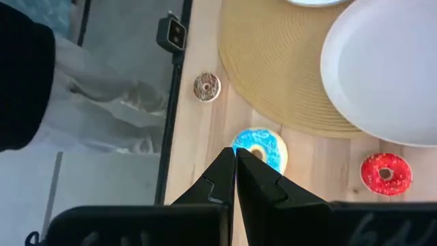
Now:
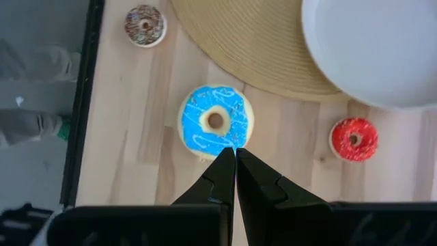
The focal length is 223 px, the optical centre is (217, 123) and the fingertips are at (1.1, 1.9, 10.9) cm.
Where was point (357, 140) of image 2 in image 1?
[390, 174]
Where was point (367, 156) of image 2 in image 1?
[399, 190]
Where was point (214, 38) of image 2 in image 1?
[255, 91]
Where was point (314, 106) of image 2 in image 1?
[345, 143]
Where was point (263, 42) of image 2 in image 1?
[294, 91]
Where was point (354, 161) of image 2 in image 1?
[386, 194]
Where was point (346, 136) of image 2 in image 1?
[375, 170]
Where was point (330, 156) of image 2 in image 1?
[363, 188]
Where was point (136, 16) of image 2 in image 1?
[200, 81]
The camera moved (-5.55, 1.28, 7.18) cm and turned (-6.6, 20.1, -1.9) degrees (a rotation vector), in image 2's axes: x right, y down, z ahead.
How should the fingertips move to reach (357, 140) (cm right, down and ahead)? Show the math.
In image 1: (390, 174)
Lens distortion: small
Corrected for the turn = (390, 174) rotated by (6.6, -20.1, 1.9) degrees = (285, 145)
Parallax in x = 285 - 357 = -72 px
Pixels from centre = 285 - 217 = 68 px
Depth = (focal length * move right - pixels from centre * move ahead) / parallax = (223 * (-5.55) - 68 * 7.18) / (-72) = (-1237.65 - 488.24) / (-72) = -1725.89 / (-72) = 24.0 cm
Right of the camera ≈ 15.2 cm
Down from the camera ≈ 1.9 cm
From the fingertips = (right, down, depth) - fingertips = (15.2, 1.9, 24.0) - (1.1, 1.9, 10.9) = (14.1, 0.0, 13.1) cm
Between the fingers? no
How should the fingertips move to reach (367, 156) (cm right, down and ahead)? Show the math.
In image 1: (399, 190)
Lens distortion: small
Corrected for the turn = (399, 190) rotated by (6.6, -20.1, 1.9) degrees = (290, 157)
Parallax in x = 290 - 367 = -77 px
Pixels from centre = 290 - 217 = 73 px
Depth = (focal length * move right - pixels from centre * move ahead) / parallax = (223 * (-5.55) - 73 * 7.18) / (-77) = (-1237.65 - 524.14) / (-77) = -1761.79 / (-77) = 22.9 cm
Right of the camera = (x - centre x) * depth / focal length = (367 - 217) * 22.9 / 223 = 15.4 cm
Down from the camera = (y - centre y) * depth / focal length = (156 - 123) * 22.9 / 223 = 3.4 cm
From the fingertips = (right, down, depth) - fingertips = (15.4, 3.4, 22.9) - (1.1, 1.9, 10.9) = (14.3, 1.5, 12.0) cm
Between the fingers? no
